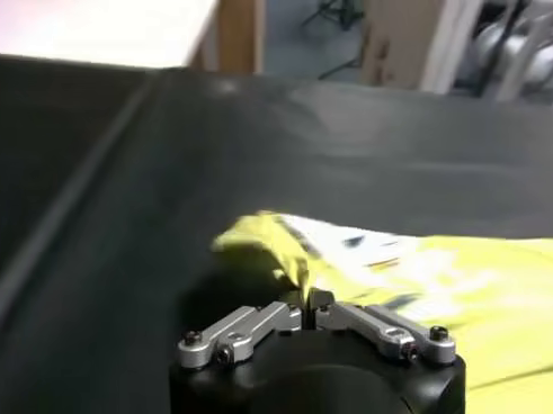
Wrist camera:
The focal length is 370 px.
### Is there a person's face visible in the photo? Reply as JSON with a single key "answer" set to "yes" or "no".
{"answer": "no"}

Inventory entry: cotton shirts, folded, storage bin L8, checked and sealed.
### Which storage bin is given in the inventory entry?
Bin L8

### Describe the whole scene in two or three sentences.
A gripper with two silver-coloured linkages on a black body is holding or touching the edge of a yellow cloth that has a white patch with a printed design. The cloth lies on a dark, smooth surface. In the blurry background there are a bright white surface, some brown panels and a grey floor.

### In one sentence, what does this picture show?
It shows a robot gripper at the edge of a yellow and white cloth on a dark surface.

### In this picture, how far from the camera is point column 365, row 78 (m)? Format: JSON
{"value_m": 1.714}

